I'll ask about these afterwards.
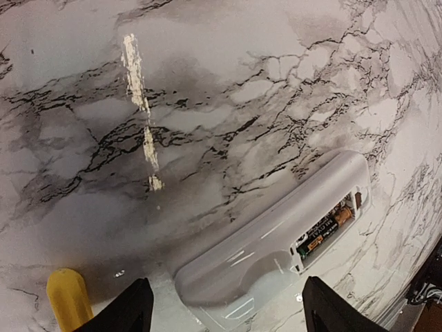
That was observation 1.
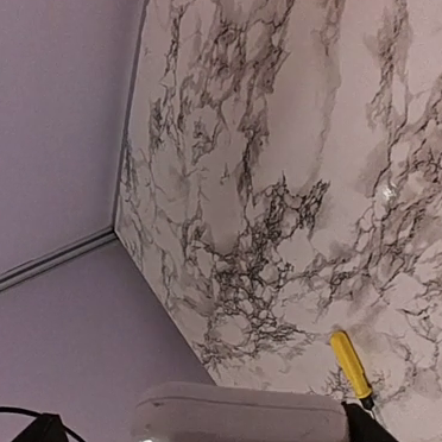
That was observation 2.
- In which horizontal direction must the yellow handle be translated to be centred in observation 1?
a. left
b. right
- b
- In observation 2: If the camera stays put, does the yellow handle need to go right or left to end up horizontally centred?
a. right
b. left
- b
